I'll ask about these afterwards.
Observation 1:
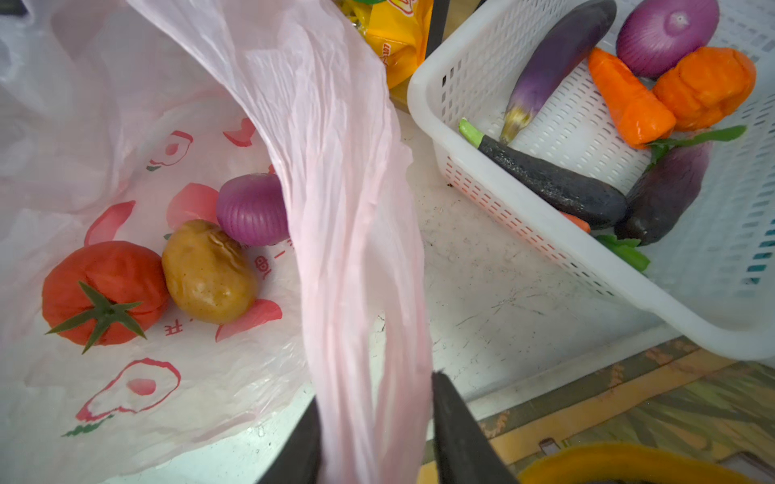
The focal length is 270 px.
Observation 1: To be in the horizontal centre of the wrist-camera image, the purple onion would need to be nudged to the right.
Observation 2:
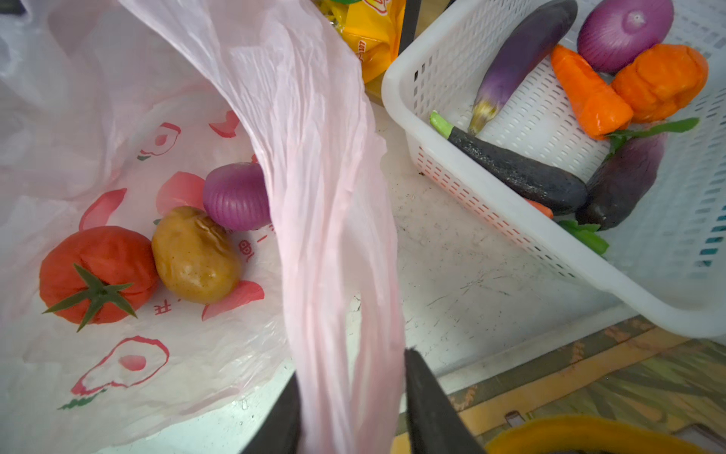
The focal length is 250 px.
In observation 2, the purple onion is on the left.
